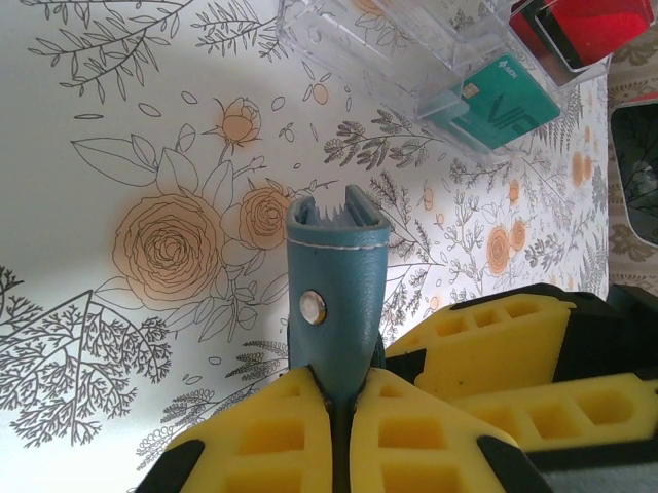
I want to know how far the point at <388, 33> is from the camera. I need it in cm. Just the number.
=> 19.6
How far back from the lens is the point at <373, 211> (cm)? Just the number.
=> 8.6
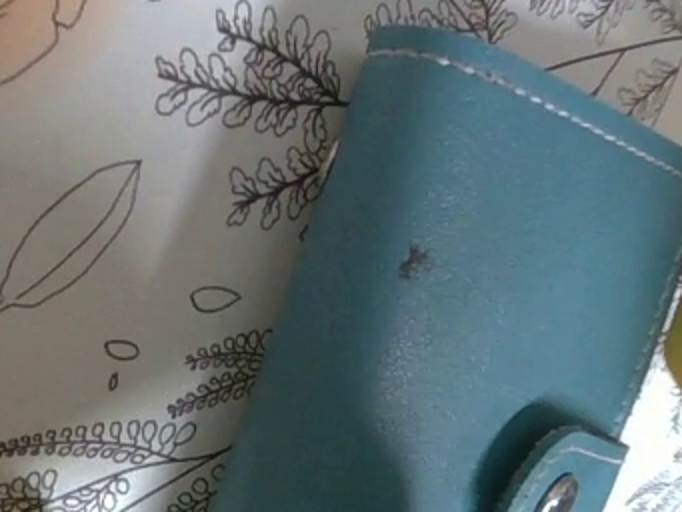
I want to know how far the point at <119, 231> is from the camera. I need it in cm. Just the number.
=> 8.4
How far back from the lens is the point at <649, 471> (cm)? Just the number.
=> 18.4
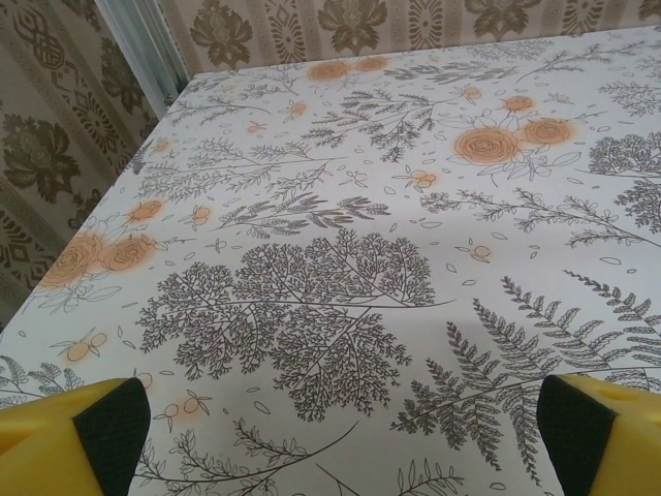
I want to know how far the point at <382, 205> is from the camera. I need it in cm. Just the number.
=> 24.4
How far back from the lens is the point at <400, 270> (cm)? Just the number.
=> 20.9
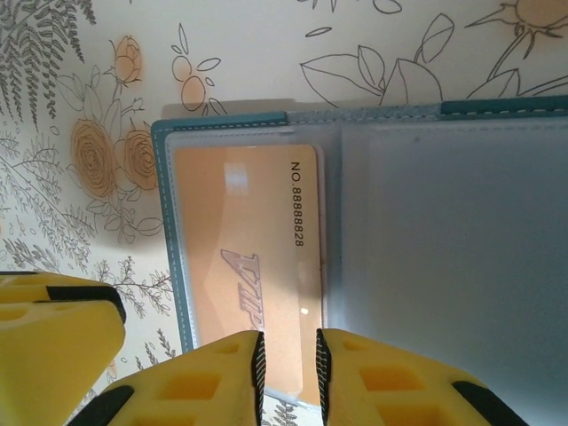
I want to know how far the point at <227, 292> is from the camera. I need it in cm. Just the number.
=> 12.2
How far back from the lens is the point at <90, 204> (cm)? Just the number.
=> 18.3
